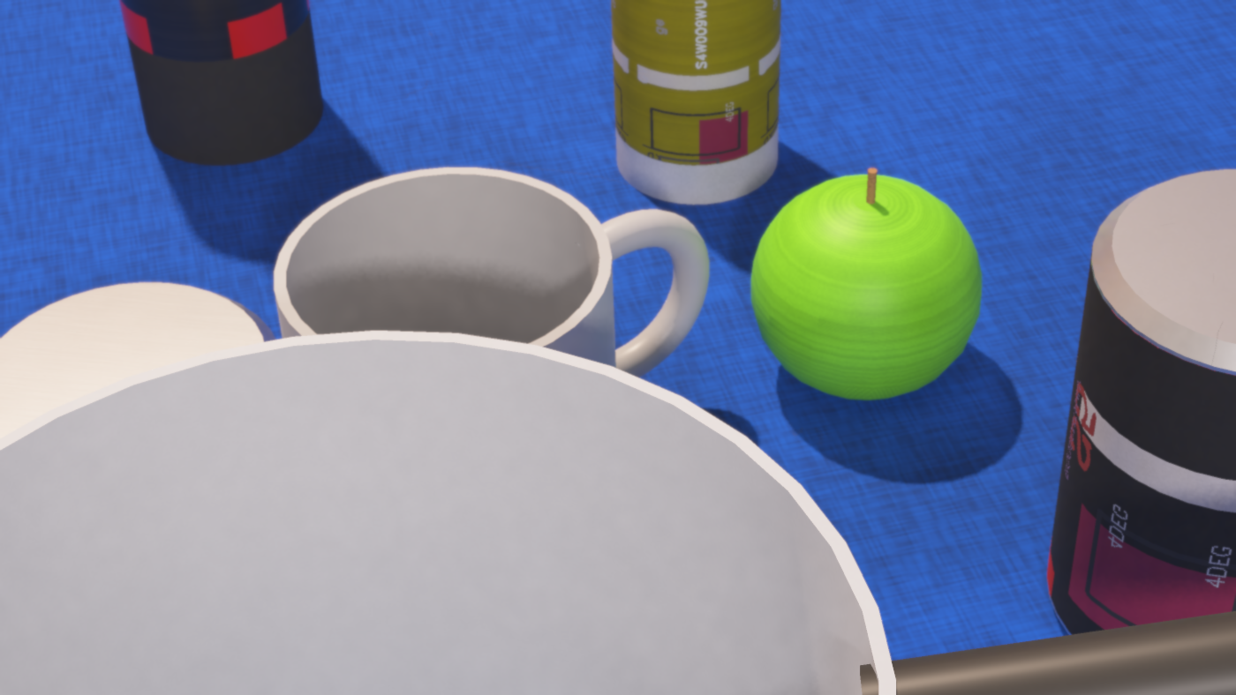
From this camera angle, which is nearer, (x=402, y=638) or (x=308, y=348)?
(x=308, y=348)

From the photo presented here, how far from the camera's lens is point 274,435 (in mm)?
464

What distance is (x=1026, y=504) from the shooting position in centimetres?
57.2

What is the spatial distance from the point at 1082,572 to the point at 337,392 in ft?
0.61

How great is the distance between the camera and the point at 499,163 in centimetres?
70.1

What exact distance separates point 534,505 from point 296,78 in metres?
0.27

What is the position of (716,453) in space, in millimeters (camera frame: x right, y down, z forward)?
(20, 21, 430)

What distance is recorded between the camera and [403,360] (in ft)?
1.49

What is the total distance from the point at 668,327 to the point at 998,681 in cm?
23.3

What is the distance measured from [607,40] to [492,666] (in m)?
0.31

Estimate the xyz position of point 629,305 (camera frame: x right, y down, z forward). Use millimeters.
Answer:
(4, -13, 642)

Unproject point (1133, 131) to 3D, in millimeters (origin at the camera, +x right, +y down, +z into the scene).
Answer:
(169, -71, 704)

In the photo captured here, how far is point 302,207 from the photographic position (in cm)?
68.5

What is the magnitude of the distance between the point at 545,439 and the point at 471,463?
0.02 metres

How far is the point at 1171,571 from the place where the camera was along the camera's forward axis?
490 millimetres

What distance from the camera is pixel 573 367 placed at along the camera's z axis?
443mm

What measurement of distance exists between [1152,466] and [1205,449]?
0.01 m

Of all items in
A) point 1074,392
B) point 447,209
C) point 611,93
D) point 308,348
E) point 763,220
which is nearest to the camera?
point 308,348

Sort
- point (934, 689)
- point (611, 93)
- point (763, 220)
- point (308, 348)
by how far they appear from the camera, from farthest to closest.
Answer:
point (611, 93)
point (763, 220)
point (308, 348)
point (934, 689)

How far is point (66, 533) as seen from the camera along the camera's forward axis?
45.1 centimetres

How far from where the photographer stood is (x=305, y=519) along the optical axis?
0.48 meters

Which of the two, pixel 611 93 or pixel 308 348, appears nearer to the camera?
pixel 308 348
